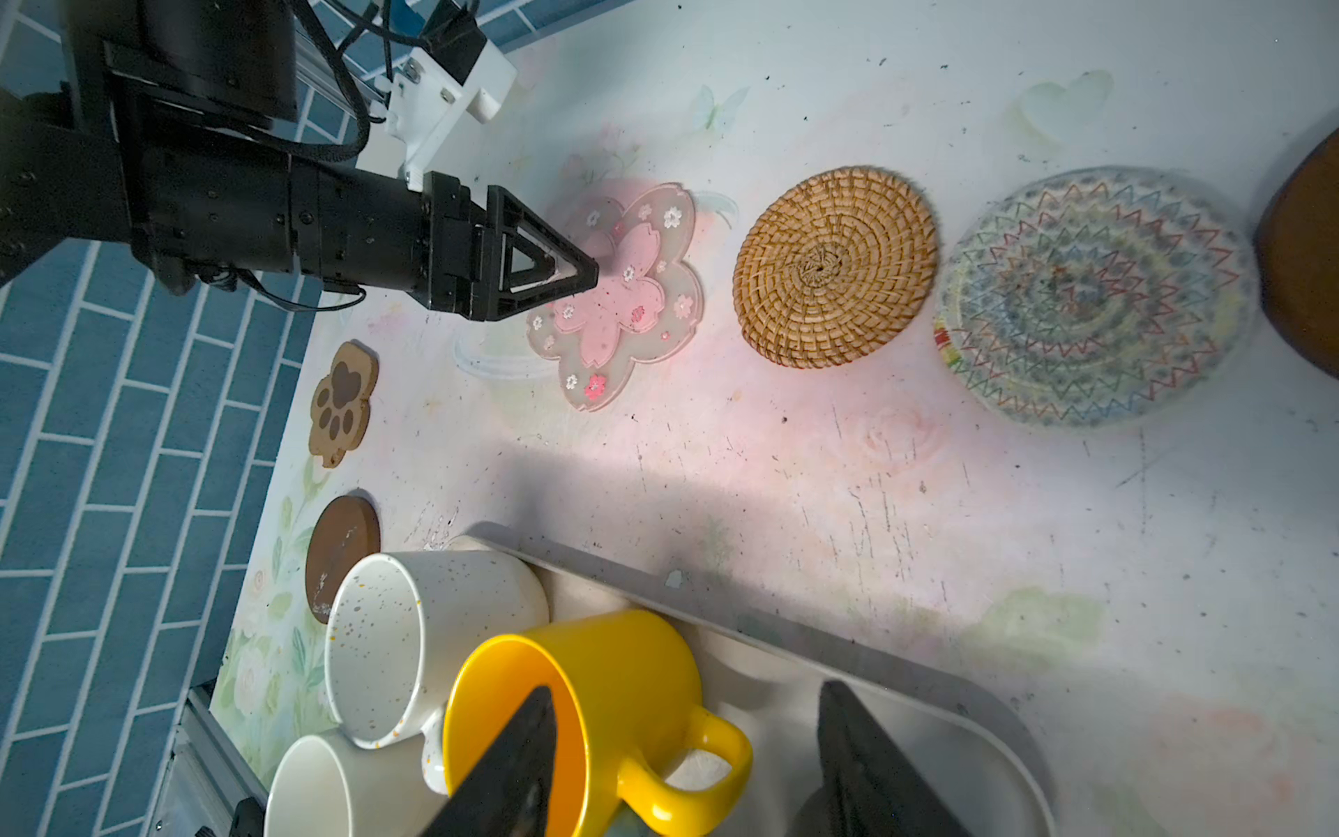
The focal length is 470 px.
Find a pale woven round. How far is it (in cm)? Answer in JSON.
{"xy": [839, 254], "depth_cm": 25.8}
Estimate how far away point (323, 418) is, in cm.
51.6
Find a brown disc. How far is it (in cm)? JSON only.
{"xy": [346, 536], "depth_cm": 44.0}
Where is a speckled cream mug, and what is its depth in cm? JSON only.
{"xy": [388, 626], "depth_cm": 29.0}
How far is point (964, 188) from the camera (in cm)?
23.5
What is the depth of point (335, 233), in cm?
22.9
